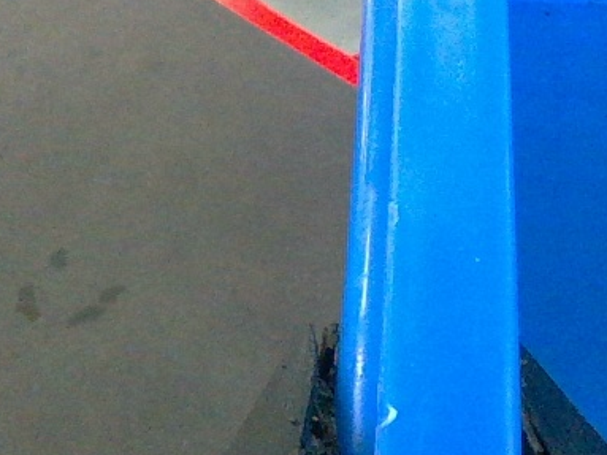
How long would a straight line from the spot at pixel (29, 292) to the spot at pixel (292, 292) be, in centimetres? 17.8
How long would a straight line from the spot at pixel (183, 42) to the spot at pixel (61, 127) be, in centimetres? 14.2
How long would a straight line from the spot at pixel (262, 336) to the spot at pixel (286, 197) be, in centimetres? 11.5
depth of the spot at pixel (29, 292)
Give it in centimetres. 44.2
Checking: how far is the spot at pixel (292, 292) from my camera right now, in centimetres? 41.1
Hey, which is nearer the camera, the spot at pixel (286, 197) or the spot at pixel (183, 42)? spot at pixel (286, 197)
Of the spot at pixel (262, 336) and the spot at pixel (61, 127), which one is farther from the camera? spot at pixel (61, 127)
